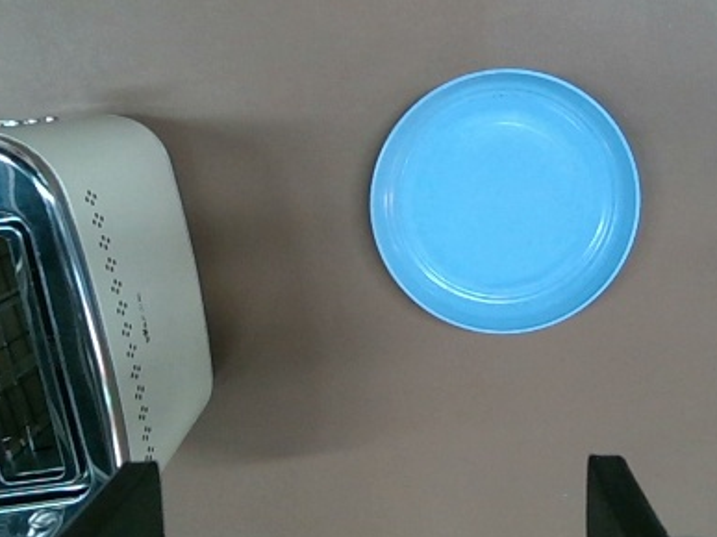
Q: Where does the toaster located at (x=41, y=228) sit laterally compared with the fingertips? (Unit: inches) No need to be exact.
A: Left by 7 inches.
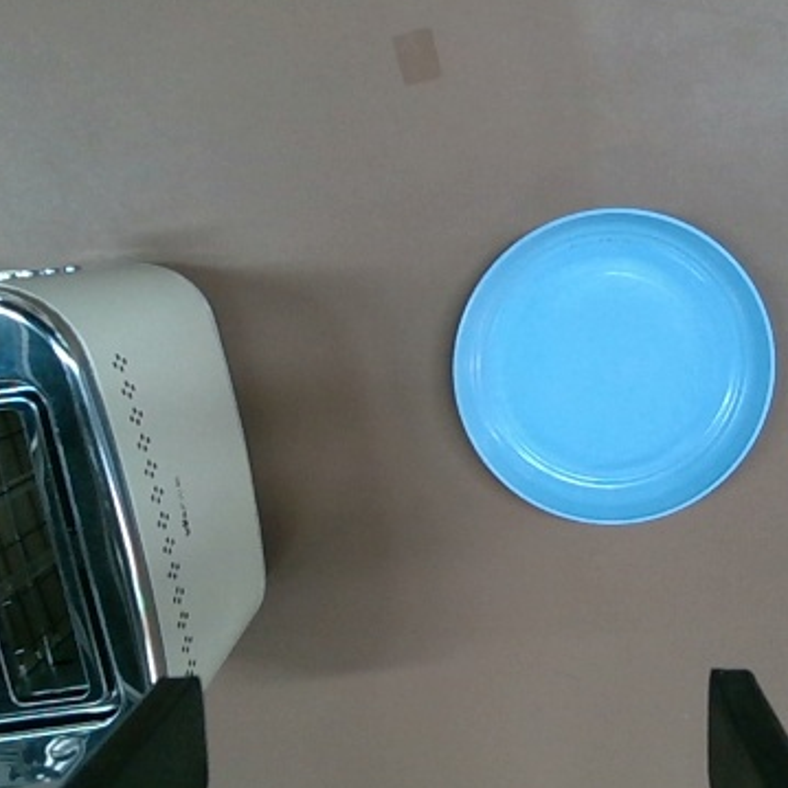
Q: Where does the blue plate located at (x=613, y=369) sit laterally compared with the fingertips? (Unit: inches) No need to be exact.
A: Right by 3 inches.
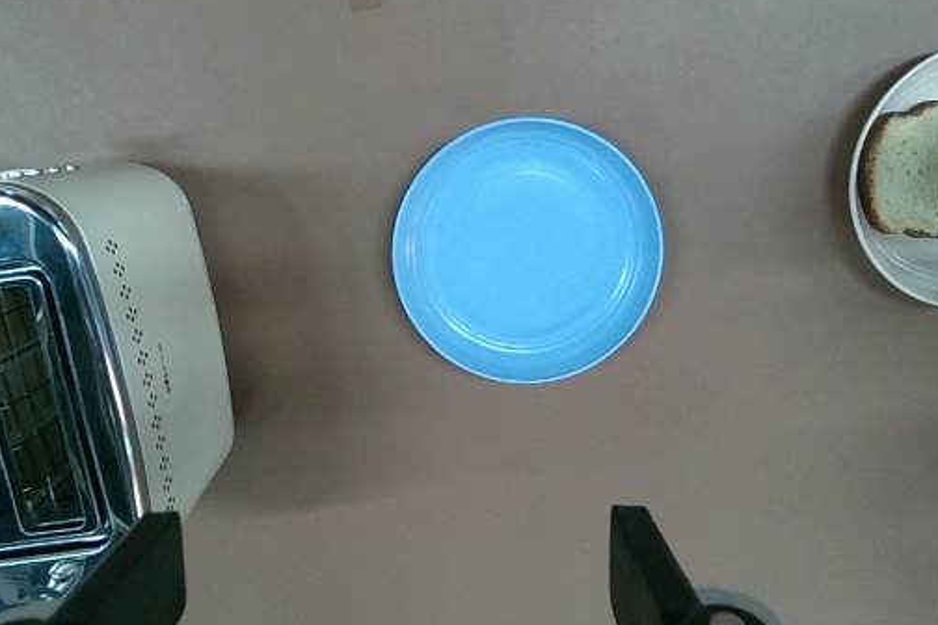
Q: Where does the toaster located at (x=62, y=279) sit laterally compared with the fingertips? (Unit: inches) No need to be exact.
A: Left by 7 inches.
